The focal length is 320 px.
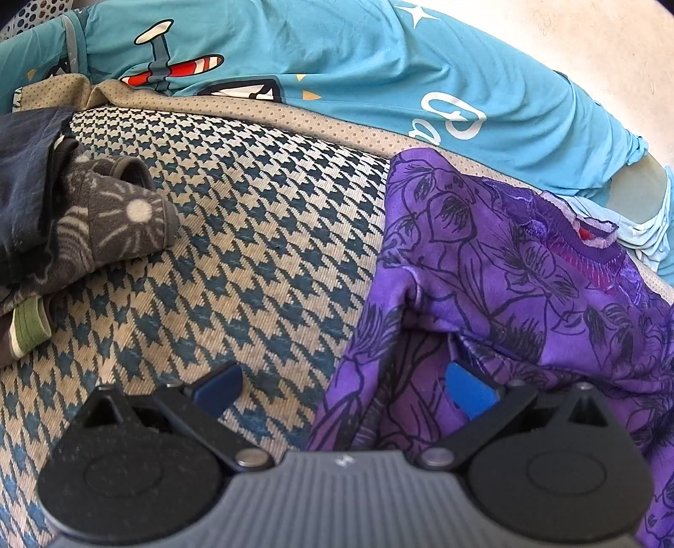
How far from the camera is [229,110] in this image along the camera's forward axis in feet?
0.936

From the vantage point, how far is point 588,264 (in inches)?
10.51

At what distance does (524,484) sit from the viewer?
45 mm

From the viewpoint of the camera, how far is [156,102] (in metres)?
0.276

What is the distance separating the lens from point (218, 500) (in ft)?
0.149

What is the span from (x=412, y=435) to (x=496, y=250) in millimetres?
151

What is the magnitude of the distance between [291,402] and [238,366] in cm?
3.8

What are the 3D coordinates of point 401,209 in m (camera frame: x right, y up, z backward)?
(0.040, 0.057, -0.214)

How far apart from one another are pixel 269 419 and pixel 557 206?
32.9 centimetres

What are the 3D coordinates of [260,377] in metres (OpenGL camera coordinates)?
(-0.043, -0.044, -0.153)

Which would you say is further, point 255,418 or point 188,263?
point 188,263

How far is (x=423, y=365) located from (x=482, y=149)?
0.269 meters

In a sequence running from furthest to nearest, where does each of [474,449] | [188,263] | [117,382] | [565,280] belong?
1. [565,280]
2. [188,263]
3. [117,382]
4. [474,449]

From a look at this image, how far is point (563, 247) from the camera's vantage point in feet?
0.885

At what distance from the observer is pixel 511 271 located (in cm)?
21.0

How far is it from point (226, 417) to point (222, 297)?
0.070 meters

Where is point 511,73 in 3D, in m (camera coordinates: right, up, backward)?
(0.188, 0.244, -0.252)

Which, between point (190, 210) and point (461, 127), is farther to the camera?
point (461, 127)

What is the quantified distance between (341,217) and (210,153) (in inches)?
5.30

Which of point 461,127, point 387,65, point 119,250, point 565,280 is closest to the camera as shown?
point 119,250

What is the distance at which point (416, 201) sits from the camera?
218 millimetres

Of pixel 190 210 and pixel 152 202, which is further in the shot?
pixel 190 210

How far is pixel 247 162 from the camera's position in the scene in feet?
0.808
